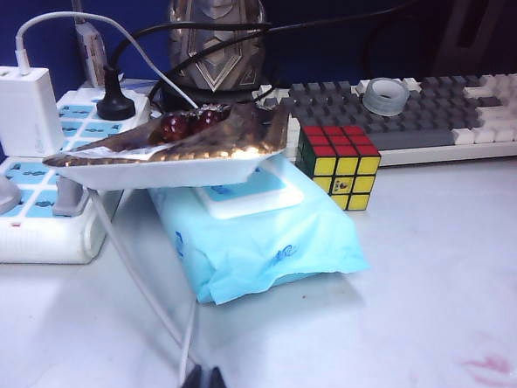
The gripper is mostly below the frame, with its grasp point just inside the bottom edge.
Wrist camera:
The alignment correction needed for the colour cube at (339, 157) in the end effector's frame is 8.2 centimeters right and 3.7 centimeters down.
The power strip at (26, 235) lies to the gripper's left.
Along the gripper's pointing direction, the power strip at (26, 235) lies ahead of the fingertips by 16.2 centimeters.
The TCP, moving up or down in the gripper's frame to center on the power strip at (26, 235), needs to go 6.6 centimeters down.
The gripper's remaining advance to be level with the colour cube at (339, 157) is 23.4 centimeters.
